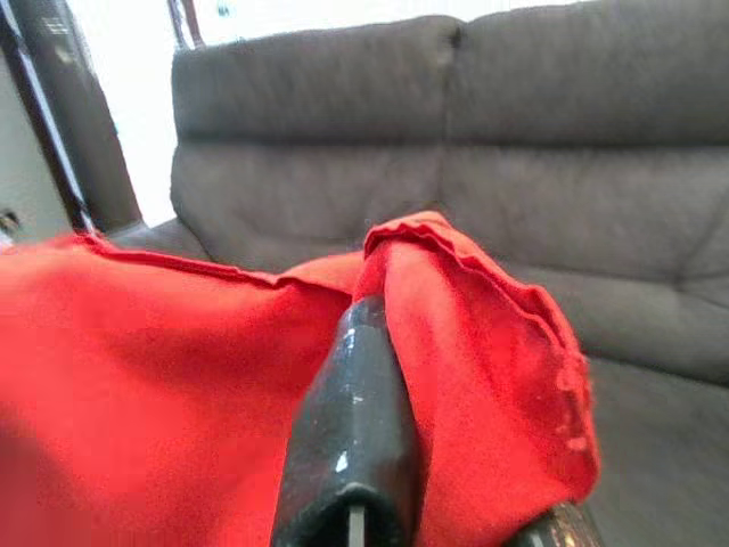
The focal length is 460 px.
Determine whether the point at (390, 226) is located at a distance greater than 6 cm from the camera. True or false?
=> true
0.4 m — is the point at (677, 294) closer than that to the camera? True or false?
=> false
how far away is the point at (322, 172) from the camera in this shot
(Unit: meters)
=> 0.907 m
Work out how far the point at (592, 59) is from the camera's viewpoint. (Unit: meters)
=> 0.651 m
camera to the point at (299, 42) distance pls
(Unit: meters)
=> 0.882 m
